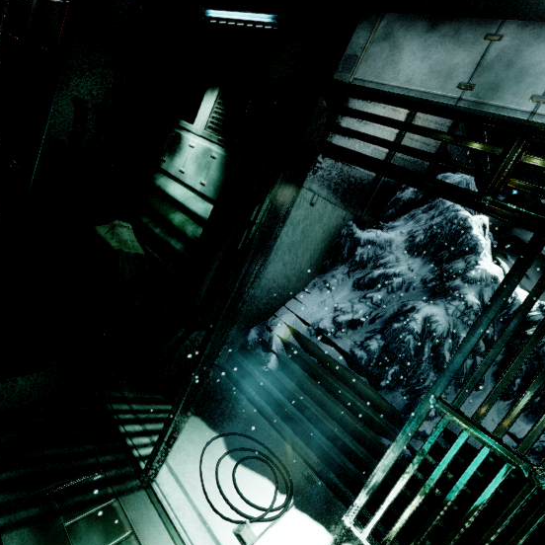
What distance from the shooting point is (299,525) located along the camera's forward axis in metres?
2.70

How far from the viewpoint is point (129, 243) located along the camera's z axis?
14.7 ft

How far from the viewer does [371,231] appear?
5.07 m

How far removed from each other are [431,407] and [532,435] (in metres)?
0.64

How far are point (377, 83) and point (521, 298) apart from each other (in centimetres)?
286

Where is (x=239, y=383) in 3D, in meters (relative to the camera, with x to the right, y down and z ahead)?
(-0.42, 1.43, 4.07)

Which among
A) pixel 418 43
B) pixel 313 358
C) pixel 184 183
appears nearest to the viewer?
pixel 418 43

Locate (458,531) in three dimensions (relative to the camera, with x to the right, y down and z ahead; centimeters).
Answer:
(141, 196, 233)

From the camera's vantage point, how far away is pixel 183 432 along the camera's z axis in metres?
3.08

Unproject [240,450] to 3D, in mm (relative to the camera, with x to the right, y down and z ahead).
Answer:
(-314, 1775, 3154)

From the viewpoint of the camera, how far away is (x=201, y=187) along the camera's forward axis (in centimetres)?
427

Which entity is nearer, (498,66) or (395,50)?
(498,66)

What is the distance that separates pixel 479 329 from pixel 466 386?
0.45m

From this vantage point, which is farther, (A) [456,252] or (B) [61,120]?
(B) [61,120]

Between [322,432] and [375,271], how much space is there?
2.24 m

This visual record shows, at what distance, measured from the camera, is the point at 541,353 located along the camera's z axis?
3.16 meters

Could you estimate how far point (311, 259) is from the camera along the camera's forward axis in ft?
15.4

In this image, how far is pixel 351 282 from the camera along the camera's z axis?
4672 mm

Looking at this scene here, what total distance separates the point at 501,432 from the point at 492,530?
70cm

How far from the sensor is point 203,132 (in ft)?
14.2

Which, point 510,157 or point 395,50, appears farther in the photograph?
point 395,50

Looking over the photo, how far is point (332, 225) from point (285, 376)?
7.31 ft

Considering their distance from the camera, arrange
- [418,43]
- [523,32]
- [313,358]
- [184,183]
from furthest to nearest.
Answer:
[184,183]
[313,358]
[418,43]
[523,32]
